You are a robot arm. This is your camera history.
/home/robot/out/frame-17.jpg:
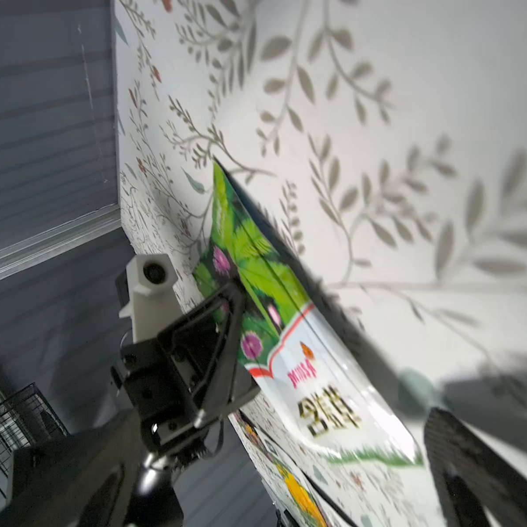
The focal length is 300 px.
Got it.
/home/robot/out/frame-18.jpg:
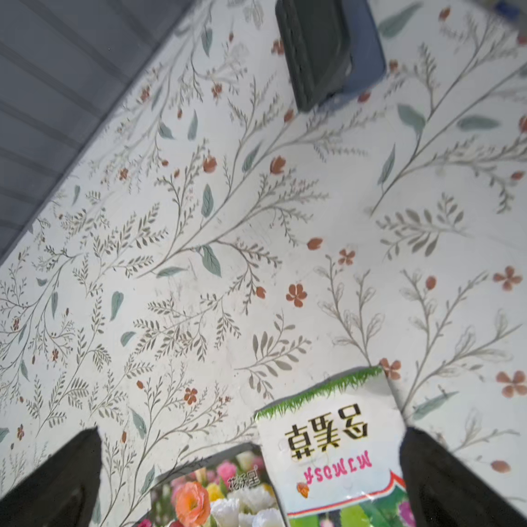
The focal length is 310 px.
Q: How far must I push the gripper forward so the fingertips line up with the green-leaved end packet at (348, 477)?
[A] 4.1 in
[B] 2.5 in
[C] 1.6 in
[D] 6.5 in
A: [B]
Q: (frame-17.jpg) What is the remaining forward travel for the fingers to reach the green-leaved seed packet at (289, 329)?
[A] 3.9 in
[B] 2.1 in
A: [B]
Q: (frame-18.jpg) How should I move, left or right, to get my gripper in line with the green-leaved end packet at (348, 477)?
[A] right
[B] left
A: [A]
